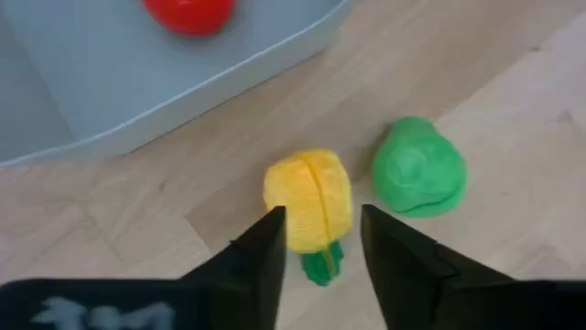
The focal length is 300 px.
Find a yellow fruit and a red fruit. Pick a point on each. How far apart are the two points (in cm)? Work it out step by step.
Yellow fruit: pixel (306, 179), depth ≈ 16.5 cm
Red fruit: pixel (188, 16), depth ≈ 16.3 cm
Difference in the image plane ≈ 11.1 cm
Depth difference = 16.5 - 16.3 = 0.2 cm
Total distance = √(difference in the image plane² + depth difference²) = √(11.1² + 0.2²) = 11.1 cm
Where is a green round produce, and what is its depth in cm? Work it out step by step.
Position in the image: (419, 163)
Edges: (385, 140), (452, 207)
Span in the image = √((452 - 385)² + (207 - 140)²) = 95 px
Physical span ≈ 5.6 cm
Distance from the camera = focal length × physical span / span in the image = 300 × 5.6 / 95 = 17.7 cm
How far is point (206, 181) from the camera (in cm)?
19.9
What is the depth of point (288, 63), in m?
0.19
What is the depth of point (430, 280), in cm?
6.0
